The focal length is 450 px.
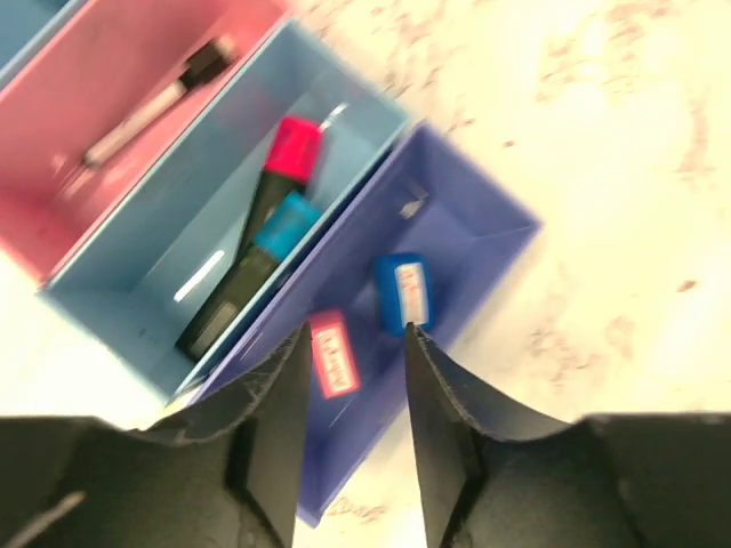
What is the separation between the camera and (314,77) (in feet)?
0.77

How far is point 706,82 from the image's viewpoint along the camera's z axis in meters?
0.29

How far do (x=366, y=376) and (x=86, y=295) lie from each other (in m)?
0.15

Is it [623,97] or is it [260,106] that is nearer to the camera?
[260,106]

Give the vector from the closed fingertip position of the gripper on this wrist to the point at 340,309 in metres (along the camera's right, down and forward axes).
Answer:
(-0.011, 0.000, 0.113)

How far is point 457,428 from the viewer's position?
0.07 meters

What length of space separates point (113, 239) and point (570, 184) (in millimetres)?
259

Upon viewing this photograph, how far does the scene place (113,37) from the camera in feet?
0.73

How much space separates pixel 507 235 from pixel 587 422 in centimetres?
20.0

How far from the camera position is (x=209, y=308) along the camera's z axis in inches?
9.31

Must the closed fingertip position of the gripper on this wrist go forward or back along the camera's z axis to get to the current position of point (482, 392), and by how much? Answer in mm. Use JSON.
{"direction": "back", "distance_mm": 59}

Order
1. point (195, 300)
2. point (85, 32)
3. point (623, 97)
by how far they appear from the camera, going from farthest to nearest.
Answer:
point (623, 97), point (195, 300), point (85, 32)

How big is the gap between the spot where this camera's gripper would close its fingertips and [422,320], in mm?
72

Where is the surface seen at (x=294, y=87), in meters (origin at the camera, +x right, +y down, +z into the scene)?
(-0.039, -0.106, 0.252)

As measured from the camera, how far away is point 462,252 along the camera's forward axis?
0.876 feet

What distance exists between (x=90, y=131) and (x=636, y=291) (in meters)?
0.34

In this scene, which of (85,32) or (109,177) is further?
(109,177)

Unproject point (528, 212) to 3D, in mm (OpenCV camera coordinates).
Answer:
(74, -28, 200)

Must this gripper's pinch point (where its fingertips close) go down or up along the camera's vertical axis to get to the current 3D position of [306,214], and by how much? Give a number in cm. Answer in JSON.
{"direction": "up", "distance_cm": 5.3}

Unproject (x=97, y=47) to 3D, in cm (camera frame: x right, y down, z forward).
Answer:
(-13.1, -11.3, 21.8)

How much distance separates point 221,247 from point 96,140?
96 mm

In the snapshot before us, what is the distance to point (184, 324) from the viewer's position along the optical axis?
0.842ft

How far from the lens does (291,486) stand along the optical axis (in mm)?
100

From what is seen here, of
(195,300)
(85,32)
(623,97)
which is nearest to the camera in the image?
(85,32)

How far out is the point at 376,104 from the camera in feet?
0.69

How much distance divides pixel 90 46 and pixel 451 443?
0.812 ft

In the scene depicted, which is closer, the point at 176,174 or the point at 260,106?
the point at 176,174
